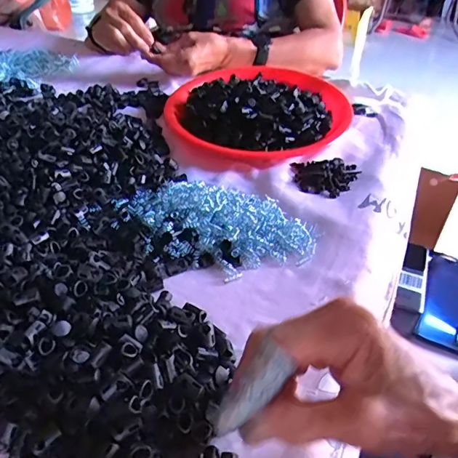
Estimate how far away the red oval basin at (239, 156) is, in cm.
64.4
